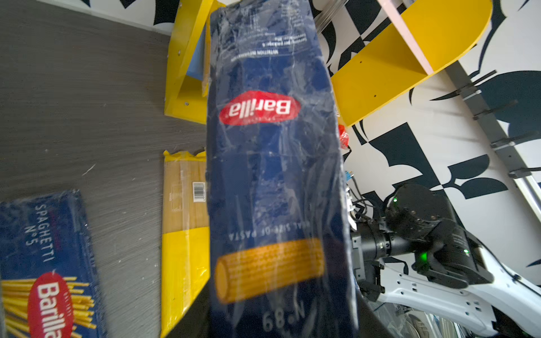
[request] Estimate depth: the point at column 429, row 223.
[reply] approximately 23.8 centimeters
[request] how far is it the point at column 124, row 208 to the point at column 97, row 197
[reply] approximately 4.2 centimeters
[request] distance camera the point at column 124, row 208
[reply] approximately 32.3 centimeters
